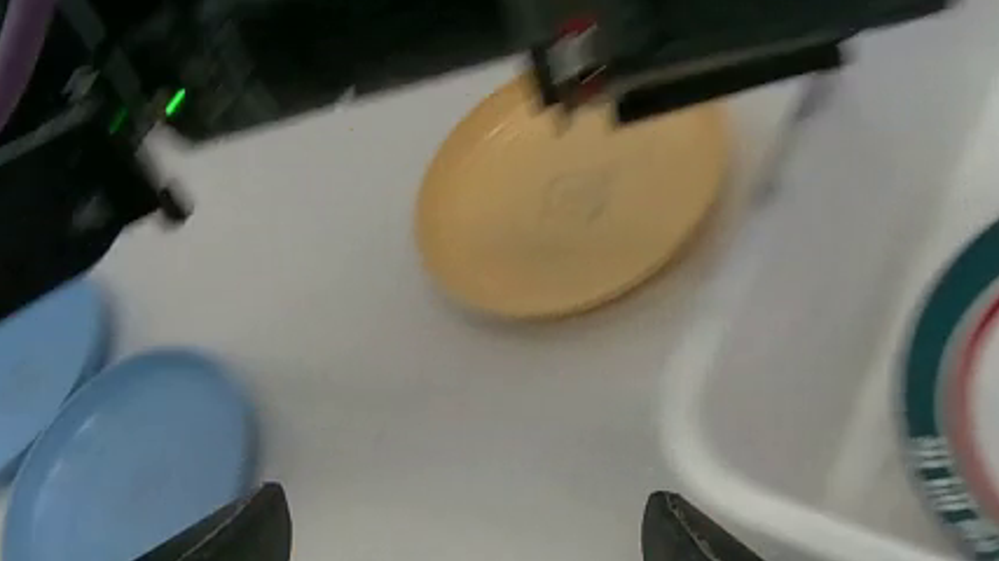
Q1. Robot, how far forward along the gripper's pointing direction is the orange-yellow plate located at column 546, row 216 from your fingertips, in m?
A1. 0.368

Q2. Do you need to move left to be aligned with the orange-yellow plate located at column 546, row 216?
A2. No

